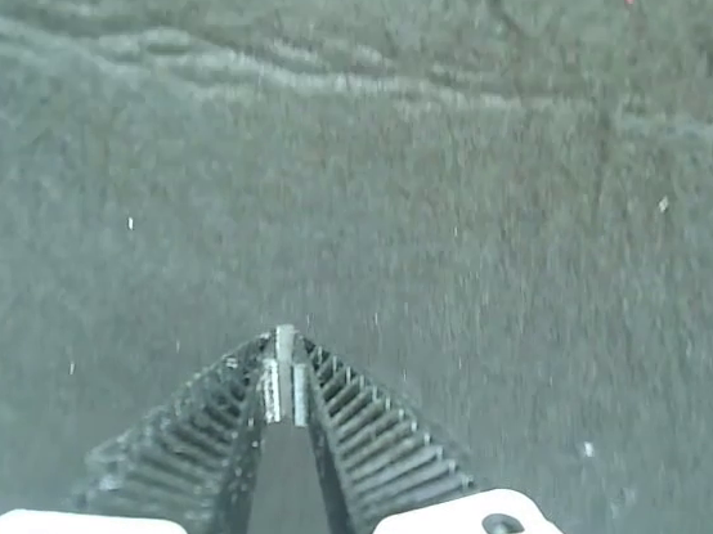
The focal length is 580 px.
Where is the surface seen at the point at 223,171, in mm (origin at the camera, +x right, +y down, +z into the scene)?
(-39, -28, 172)

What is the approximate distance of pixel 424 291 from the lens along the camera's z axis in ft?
0.60

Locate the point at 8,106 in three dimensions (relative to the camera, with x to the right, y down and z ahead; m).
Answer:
(-0.099, -0.046, 0.165)

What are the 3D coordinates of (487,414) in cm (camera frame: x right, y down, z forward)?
(4.3, 4.9, 19.5)

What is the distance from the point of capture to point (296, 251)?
0.590 feet

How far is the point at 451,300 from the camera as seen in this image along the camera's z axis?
0.18 meters

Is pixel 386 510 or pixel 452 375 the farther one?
pixel 452 375

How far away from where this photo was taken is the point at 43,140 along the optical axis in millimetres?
168

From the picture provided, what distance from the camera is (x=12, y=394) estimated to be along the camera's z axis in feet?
0.62

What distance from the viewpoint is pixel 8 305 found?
18.1 cm

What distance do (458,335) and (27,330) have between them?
13.6 centimetres

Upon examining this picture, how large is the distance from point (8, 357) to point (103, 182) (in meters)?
0.07

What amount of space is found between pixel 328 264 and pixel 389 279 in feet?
0.06

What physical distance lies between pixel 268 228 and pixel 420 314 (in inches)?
2.16

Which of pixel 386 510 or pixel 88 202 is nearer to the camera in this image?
pixel 386 510

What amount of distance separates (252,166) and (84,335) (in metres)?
0.08

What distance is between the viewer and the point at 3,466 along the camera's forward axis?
0.640ft

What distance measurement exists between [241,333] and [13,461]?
0.09 metres

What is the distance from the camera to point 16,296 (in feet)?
0.59

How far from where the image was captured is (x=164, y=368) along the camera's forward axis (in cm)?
18.8
